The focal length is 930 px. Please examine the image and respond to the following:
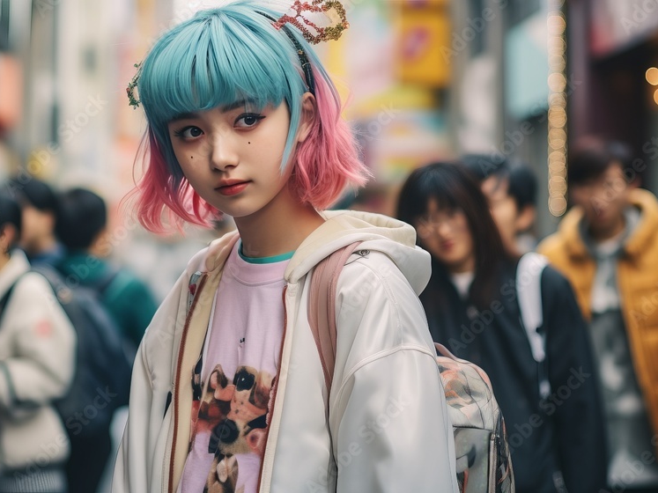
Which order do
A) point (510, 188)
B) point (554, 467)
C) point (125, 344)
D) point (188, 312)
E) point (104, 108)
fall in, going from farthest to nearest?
1. point (104, 108)
2. point (125, 344)
3. point (510, 188)
4. point (554, 467)
5. point (188, 312)

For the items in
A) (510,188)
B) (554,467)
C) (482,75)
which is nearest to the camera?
(554,467)

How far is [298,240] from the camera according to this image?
7.04 feet

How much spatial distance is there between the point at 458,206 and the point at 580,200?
6.11 feet

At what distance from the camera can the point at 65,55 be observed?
35310mm

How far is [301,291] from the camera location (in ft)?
6.60

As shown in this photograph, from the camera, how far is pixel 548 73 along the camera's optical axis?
12.5m

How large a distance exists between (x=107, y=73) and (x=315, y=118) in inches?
1512

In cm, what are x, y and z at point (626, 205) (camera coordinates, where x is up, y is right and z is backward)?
(22, 160, -509)

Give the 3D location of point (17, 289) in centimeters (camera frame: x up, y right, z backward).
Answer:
(-20, -148, -438)

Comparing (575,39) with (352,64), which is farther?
(352,64)

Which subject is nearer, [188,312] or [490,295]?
[188,312]

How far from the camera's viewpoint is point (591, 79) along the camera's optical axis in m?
11.6

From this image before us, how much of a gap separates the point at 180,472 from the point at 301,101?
2.85ft

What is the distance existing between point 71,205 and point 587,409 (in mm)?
3467

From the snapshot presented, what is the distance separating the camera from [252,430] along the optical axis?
1.99 meters

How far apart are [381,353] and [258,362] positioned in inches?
12.7

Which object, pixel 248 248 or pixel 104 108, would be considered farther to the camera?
pixel 104 108

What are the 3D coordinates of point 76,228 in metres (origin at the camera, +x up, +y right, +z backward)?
(0.11, -1.54, -5.61)

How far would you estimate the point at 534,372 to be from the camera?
3.32 metres

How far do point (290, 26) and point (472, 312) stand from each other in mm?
1569

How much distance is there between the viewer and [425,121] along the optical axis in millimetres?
18130

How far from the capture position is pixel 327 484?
1.91 meters
